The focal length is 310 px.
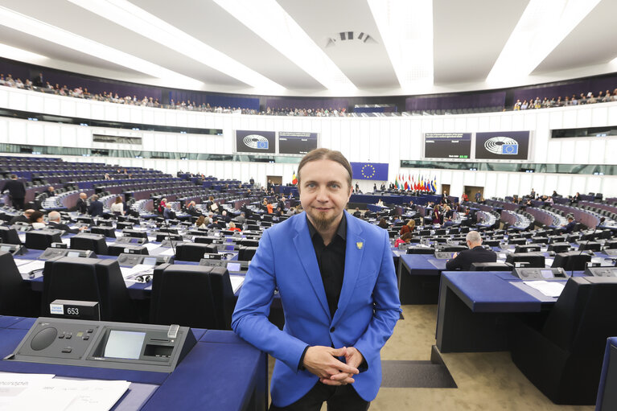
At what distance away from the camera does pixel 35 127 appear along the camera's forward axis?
72.7ft

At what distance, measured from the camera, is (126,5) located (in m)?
17.1

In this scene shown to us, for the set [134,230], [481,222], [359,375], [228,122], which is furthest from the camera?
[228,122]

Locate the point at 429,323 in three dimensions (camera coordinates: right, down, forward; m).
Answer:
(1.72, 1.68, 4.38)

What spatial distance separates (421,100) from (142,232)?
29454 millimetres

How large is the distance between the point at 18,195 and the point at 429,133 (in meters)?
27.0

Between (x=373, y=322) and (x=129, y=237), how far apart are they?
505 cm

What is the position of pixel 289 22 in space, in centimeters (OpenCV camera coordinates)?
(-124, -1172, 1975)

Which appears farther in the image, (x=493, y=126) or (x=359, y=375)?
(x=493, y=126)

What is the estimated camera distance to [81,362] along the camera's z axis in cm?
119

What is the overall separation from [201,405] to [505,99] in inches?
1250

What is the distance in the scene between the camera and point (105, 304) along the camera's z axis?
7.27 feet

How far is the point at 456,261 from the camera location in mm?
3822

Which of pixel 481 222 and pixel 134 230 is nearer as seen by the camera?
pixel 134 230

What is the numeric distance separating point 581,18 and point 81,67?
3506 cm

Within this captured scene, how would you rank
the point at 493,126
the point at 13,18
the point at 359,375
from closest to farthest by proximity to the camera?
1. the point at 359,375
2. the point at 13,18
3. the point at 493,126

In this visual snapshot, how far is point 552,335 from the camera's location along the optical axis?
2.45 metres

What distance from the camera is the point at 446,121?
26344 millimetres

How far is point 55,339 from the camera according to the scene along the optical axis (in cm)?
127

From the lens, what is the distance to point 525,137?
22562 mm

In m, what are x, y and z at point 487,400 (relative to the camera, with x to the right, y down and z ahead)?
(1.49, 1.62, 2.56)

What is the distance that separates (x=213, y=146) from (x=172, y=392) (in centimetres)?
3140

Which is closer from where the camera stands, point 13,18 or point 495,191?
point 13,18
